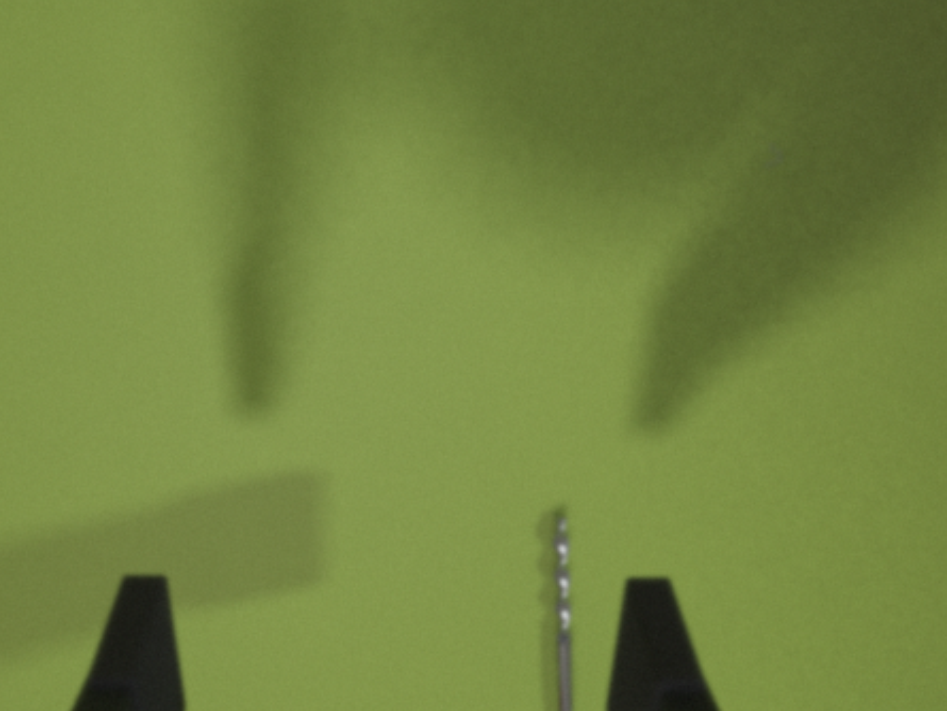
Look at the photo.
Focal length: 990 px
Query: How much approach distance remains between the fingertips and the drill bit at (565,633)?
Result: 0.042 metres
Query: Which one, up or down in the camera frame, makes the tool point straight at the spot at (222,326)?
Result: Up
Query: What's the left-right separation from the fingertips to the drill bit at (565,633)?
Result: 0.034 metres to the right
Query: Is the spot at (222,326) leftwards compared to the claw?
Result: Yes
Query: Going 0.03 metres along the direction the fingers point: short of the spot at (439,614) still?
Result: Yes
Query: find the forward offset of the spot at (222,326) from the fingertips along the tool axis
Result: 0.045 metres
